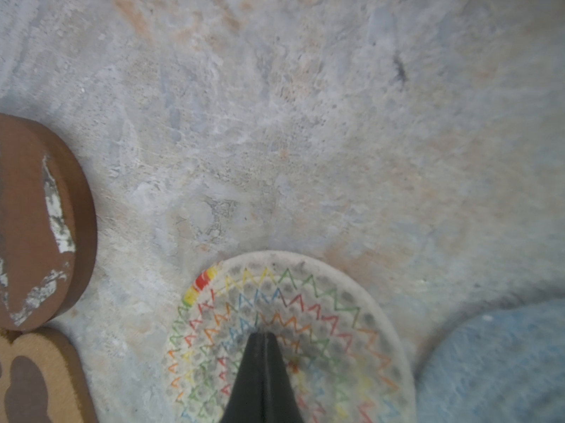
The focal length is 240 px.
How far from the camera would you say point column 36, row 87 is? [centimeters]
about 11.6cm

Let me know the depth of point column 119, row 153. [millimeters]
about 109mm

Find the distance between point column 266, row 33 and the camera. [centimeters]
about 9.1cm

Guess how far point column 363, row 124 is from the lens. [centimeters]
about 8.8cm

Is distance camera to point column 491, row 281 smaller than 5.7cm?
no

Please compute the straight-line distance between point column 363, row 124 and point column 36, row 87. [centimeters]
about 16.5cm

